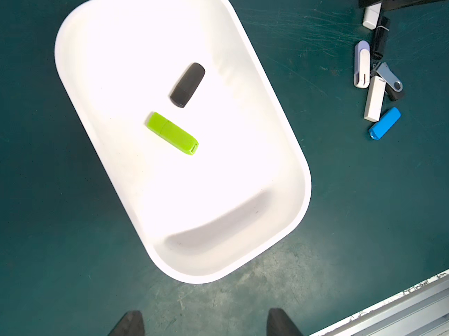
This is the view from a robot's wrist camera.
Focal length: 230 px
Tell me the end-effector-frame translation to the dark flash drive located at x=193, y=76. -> Left by 1.6 centimeters, then up by 5.9 centimeters, then forward by 21.3 centimeters.
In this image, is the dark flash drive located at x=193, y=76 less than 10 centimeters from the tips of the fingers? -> Nope.
